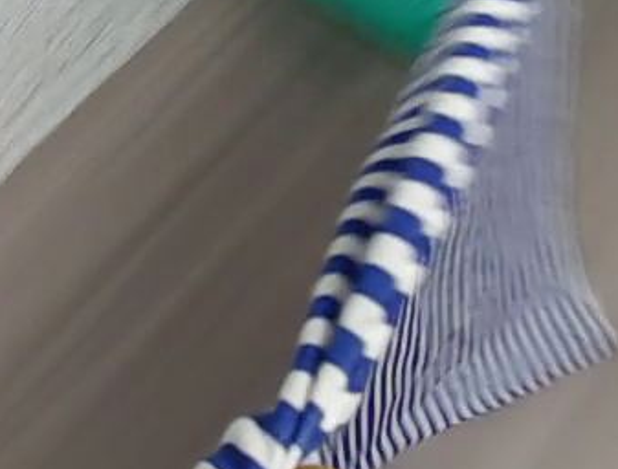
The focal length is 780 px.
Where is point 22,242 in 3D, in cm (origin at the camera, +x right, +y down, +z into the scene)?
(-26.0, 1.1, 67.3)

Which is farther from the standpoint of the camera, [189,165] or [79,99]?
[79,99]

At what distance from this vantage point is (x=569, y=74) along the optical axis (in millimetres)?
673

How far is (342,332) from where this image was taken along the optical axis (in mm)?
98

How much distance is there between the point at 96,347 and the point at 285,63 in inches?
13.22

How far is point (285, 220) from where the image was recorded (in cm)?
63.7

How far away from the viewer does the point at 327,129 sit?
0.688 metres

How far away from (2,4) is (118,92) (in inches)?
6.12

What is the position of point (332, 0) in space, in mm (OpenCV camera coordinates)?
(27, -237, 766)

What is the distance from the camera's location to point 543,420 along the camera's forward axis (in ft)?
1.631

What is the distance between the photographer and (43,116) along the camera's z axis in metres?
0.765

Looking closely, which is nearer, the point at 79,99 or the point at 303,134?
the point at 303,134

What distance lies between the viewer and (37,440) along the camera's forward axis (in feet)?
1.808

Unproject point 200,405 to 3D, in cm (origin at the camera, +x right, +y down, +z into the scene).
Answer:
(-7.7, 12.6, 55.0)

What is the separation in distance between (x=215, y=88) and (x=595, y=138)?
365 mm

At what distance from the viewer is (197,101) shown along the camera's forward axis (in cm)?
73.9

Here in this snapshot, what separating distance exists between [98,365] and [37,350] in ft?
0.195

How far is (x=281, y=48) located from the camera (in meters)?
0.763

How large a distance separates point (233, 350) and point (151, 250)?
127 millimetres

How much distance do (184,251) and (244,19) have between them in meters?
0.298
